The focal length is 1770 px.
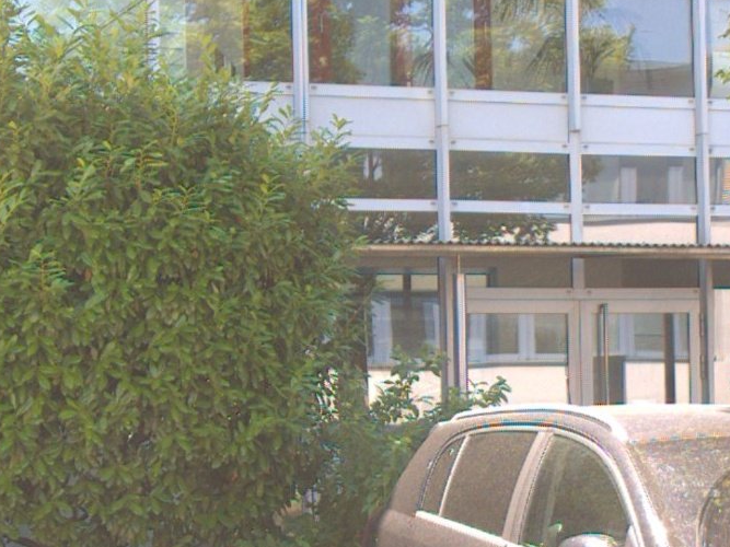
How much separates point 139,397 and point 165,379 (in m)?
0.17

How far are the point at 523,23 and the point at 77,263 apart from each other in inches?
447

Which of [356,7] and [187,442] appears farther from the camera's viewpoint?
[356,7]

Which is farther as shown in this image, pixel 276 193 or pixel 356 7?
pixel 356 7

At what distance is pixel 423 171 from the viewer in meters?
16.1

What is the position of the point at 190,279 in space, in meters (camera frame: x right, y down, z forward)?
(-0.96, 0.03, 9.79)

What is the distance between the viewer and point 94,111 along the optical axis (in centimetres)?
1028

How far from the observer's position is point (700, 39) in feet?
50.9

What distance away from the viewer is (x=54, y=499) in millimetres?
9754

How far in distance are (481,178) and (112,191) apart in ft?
23.3

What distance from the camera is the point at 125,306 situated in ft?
31.1

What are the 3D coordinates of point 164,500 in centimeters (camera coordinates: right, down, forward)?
(-113, 122, 992)

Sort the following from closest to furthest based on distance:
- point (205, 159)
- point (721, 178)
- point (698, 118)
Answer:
point (205, 159) < point (698, 118) < point (721, 178)

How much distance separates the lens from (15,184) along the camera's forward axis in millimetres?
9394

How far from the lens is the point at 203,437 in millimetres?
9807

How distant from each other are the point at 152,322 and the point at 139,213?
0.57m

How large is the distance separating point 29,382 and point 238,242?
139 centimetres

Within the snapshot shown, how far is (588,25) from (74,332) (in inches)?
390

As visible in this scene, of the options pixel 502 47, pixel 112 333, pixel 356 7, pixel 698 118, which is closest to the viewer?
pixel 112 333

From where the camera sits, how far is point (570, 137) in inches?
594

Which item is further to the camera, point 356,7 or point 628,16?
point 356,7

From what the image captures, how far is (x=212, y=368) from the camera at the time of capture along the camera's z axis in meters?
9.80

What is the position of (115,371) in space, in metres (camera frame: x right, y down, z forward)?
(-1.35, 0.50, 9.54)
